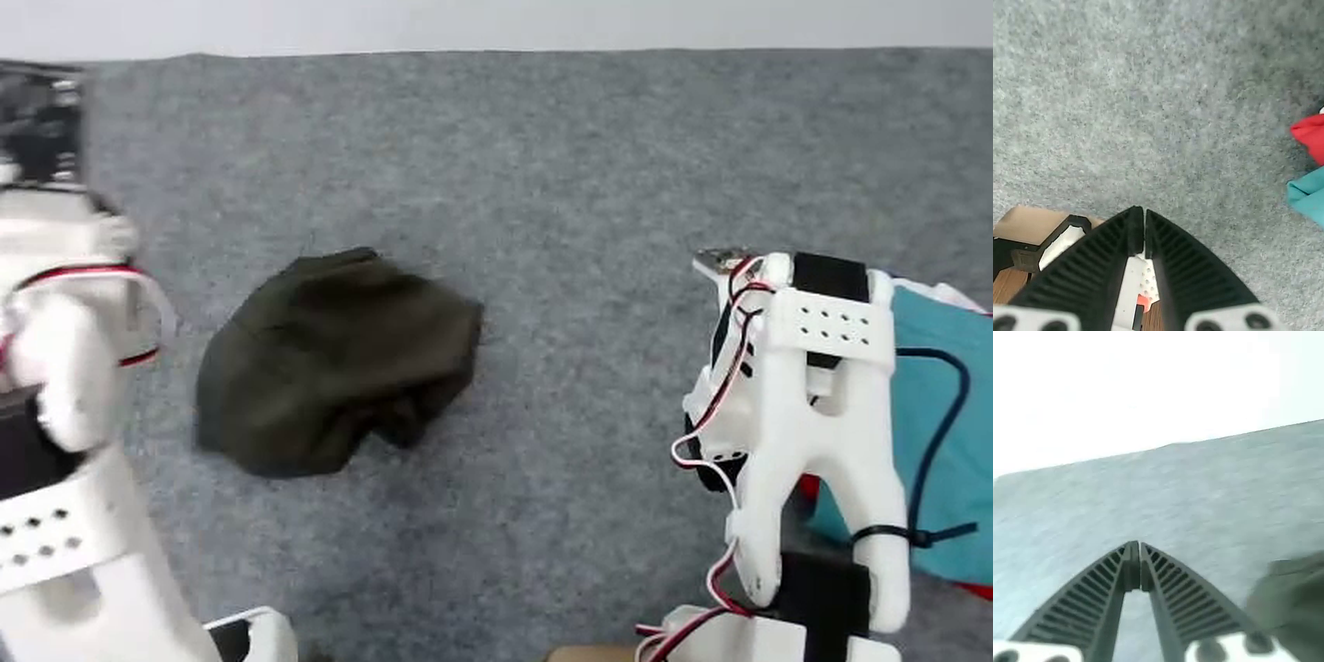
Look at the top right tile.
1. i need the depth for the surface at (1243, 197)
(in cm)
~18.6 cm.
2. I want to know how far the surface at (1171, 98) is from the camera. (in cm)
~15.9 cm.
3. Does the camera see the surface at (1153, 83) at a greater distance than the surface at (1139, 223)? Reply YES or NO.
YES.
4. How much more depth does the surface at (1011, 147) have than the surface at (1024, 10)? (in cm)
~5.3 cm.
